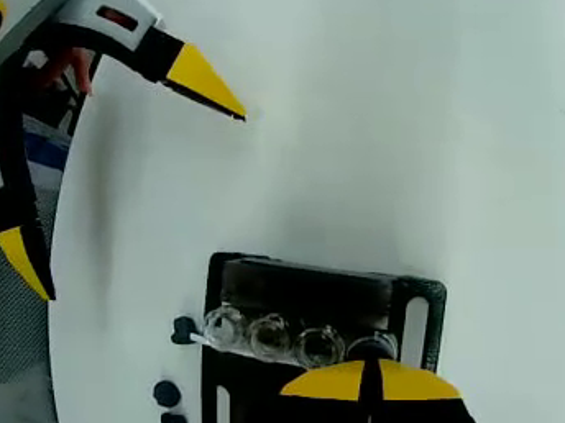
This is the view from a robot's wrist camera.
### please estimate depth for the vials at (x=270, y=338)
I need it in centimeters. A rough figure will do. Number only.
15

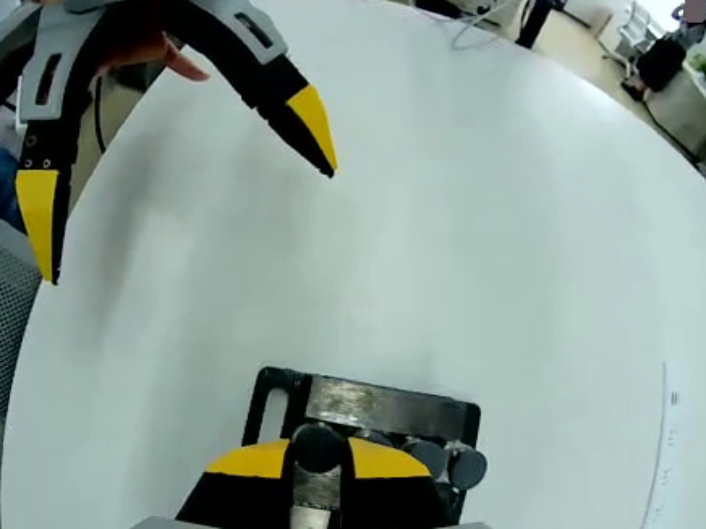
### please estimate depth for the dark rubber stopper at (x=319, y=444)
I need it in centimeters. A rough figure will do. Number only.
11

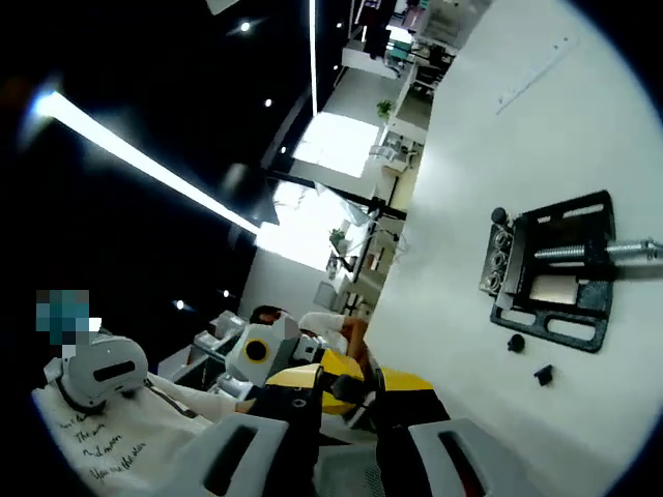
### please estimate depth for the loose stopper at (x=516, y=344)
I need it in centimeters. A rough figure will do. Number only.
16

